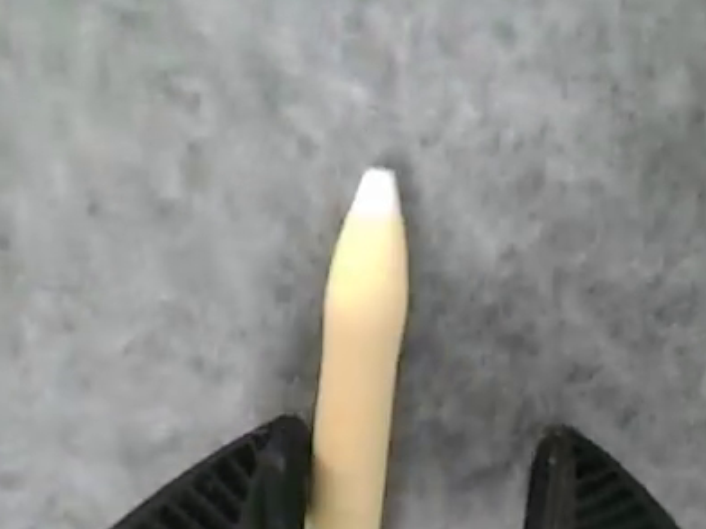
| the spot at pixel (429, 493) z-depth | 12.5 centimetres. |
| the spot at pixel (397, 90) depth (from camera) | 11.8 centimetres. |
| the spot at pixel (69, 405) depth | 12.5 centimetres. |
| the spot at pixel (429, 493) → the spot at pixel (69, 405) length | 5.7 centimetres. |
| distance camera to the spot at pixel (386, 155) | 11.9 centimetres. |
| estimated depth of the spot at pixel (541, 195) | 11.9 centimetres. |
